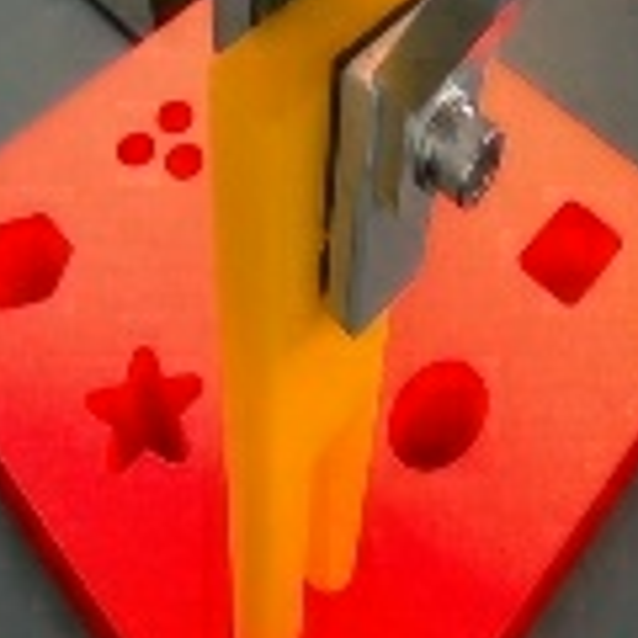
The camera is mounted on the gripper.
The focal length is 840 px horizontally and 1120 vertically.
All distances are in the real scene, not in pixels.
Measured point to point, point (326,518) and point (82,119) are 185 mm apart.
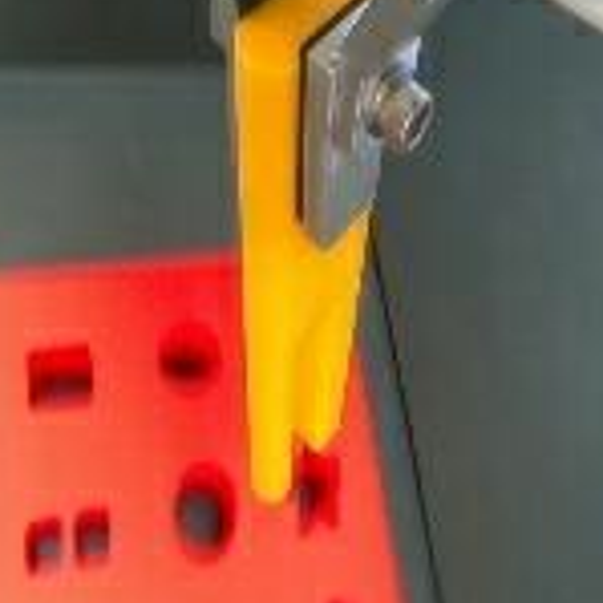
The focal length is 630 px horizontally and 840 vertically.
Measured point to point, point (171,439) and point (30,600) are 97 mm apart.
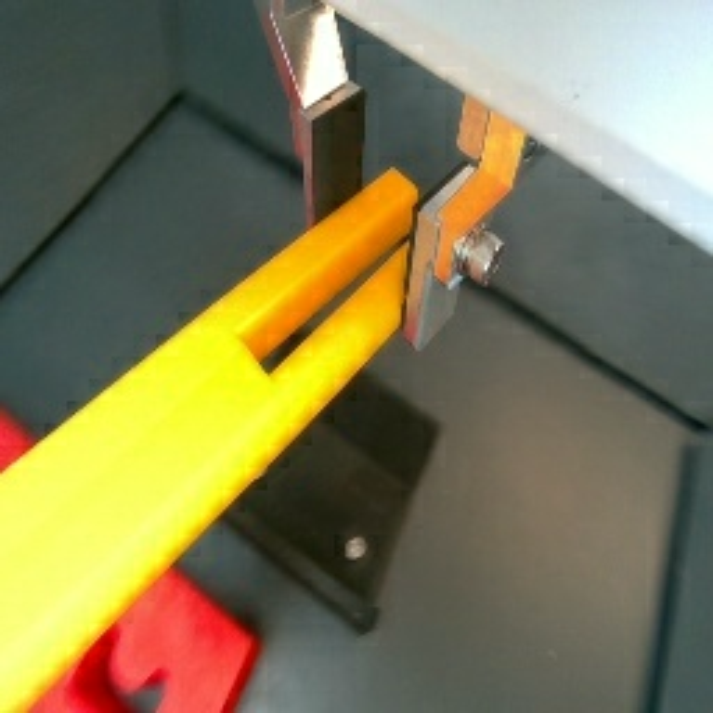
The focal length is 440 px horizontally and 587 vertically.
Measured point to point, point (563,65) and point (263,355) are 94 mm apart.
